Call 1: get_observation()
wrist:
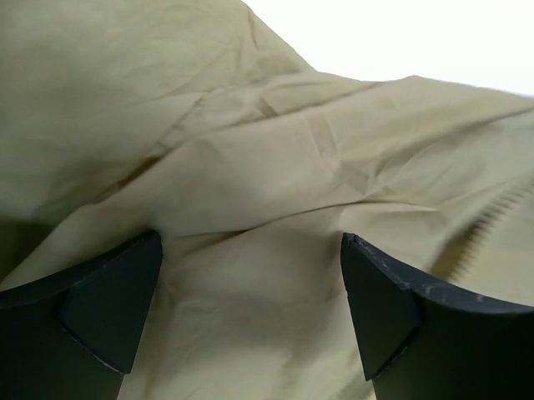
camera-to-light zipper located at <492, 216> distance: 179 mm
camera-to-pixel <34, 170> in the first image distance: 120 mm
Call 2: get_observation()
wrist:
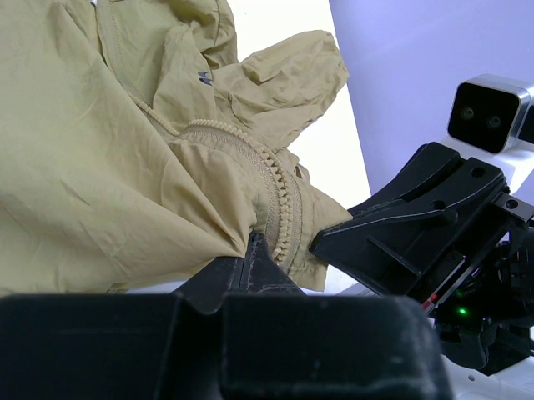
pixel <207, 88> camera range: 327 mm
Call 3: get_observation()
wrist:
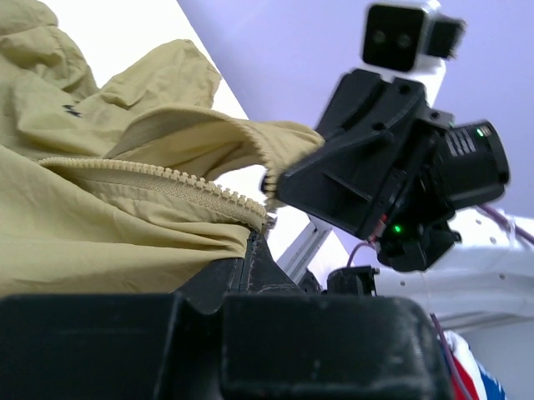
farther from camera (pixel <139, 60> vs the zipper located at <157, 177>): pixel <139, 60>
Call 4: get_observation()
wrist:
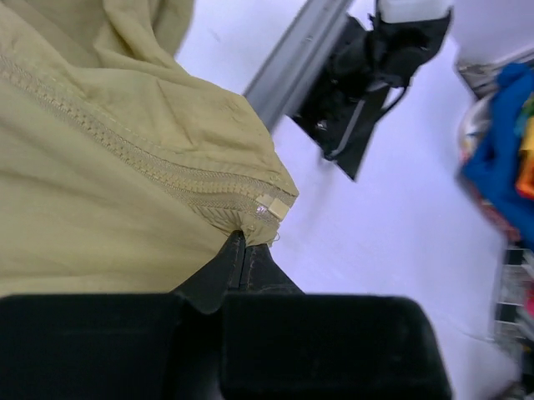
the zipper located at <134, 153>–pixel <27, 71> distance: 76 mm
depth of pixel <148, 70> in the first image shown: 125 mm
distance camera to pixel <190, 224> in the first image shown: 139 mm
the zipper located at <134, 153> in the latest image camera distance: 195 mm
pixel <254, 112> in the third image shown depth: 770 mm
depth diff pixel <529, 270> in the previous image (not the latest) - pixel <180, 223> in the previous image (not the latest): 222 mm
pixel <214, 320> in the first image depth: 149 mm
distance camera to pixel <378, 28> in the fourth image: 312 mm
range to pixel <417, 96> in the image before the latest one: 198 mm
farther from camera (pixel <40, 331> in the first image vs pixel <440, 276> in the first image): pixel <440, 276> in the first image
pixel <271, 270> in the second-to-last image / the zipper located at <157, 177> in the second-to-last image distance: 76 mm
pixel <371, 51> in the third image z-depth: 237 mm
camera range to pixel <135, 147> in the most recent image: 193 mm
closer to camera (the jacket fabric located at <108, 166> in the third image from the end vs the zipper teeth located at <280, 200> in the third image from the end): the zipper teeth
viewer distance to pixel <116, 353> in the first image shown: 106 mm
